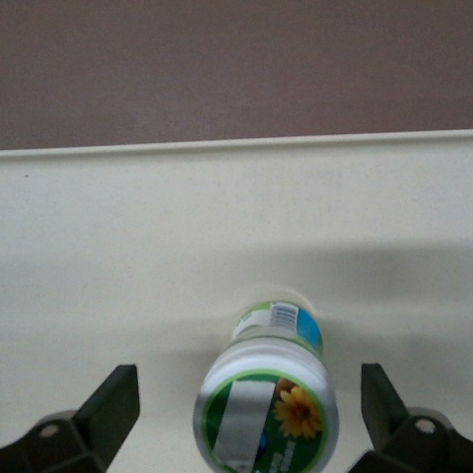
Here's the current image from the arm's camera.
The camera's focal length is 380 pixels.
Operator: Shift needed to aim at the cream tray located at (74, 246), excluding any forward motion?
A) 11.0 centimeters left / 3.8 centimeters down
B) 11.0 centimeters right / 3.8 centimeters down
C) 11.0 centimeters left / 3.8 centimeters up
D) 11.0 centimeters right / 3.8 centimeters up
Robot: C) 11.0 centimeters left / 3.8 centimeters up
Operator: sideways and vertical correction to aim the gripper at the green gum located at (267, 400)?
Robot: 0.7 centimeters right / 0.3 centimeters down
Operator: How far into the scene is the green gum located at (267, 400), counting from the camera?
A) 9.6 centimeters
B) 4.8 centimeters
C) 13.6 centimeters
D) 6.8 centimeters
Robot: C) 13.6 centimeters
